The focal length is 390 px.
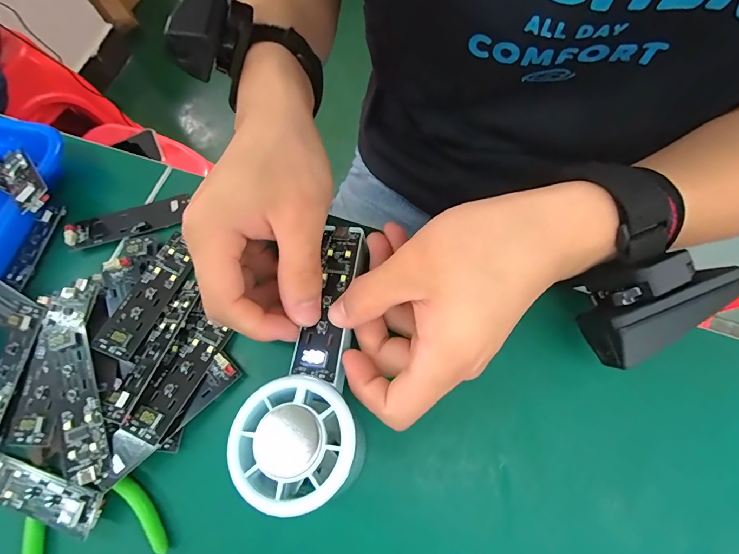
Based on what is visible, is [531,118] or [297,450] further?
[531,118]

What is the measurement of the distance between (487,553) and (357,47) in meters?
0.502

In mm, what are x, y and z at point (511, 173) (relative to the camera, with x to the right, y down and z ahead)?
(125, -91, 344)

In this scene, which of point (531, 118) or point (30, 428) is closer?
point (30, 428)

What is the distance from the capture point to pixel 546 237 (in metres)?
0.179

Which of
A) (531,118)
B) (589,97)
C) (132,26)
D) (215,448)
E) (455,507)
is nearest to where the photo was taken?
(455,507)

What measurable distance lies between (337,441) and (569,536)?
0.136 metres

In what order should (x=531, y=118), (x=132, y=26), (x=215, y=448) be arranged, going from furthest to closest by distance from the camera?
1. (x=132, y=26)
2. (x=531, y=118)
3. (x=215, y=448)

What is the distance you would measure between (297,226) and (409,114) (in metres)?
0.218

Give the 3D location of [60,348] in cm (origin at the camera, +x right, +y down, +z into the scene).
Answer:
(-18.2, 4.2, 23.1)

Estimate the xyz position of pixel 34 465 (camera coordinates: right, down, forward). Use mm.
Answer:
(-197, 111, 231)

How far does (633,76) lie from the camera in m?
0.261

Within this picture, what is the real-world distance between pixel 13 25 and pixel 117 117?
24.2cm

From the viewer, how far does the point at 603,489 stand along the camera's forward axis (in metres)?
0.210

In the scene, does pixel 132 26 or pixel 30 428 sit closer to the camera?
pixel 30 428

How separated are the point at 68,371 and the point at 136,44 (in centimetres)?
175.8

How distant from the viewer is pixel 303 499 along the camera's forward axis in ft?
0.541

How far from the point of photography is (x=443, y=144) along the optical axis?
36.1cm

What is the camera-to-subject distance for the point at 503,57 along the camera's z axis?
26.6cm

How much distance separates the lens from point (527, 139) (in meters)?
0.327

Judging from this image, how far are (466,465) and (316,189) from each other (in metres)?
0.171

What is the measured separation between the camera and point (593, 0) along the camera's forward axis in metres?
0.214

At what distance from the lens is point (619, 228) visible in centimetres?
18.3
